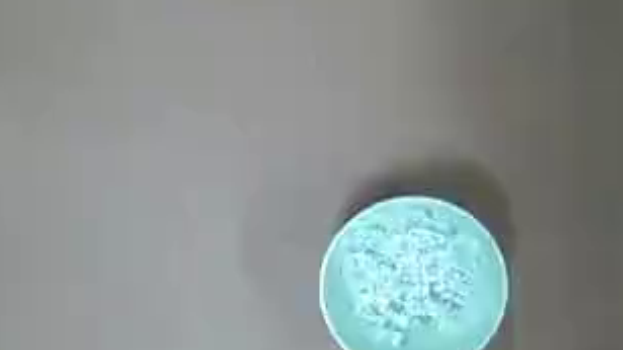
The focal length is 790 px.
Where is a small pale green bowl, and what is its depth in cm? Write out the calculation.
Position in the image: (433, 348)
Opposite edges: (320, 287), (508, 287)
Size in pixels = 508 - 320 = 188 px
Physical size ~ 13.6 cm
Depth = focal length * physical size / size in pixels = 790 * 13.6 / 188 = 57.1 cm
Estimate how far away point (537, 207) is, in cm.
60.4
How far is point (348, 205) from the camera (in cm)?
60.9
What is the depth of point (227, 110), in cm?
60.1
